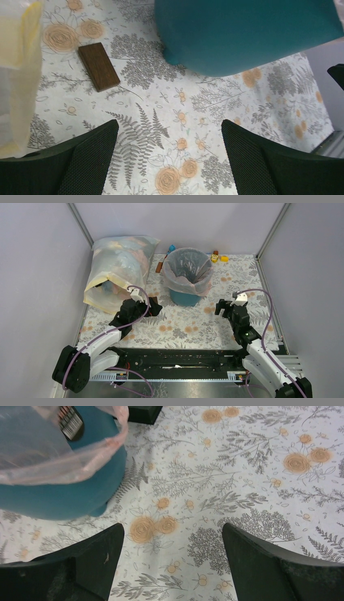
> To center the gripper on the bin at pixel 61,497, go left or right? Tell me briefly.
With the gripper as reference, the bin at pixel 61,497 sits to the left.
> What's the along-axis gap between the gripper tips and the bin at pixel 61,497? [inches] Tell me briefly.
The approach depth from the fingertips to the bin at pixel 61,497 is about 2.4 inches.
